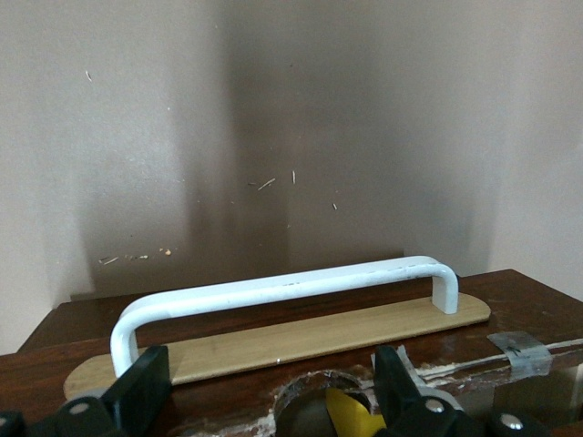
Input: How far does the hand need to go straight ahead to be even with the yellow block at <351, 415>? Use a full sentence.
Output: The forward distance from the fingertips along the gripper's axis to the yellow block at <351, 415> is 7 millimetres.
Input: Estimate the sideways and vertical offset of the yellow block at <351, 415> from the gripper's line of sight. Use a full sentence.
Output: To point right at the yellow block at <351, 415>, I need to shift 39 millimetres right and 34 millimetres down.
Input: How far away from the fingertips is the white handle at <281, 290>? Use a full sentence.
Output: The gap between the jaw tips and the white handle at <281, 290> is about 33 millimetres.
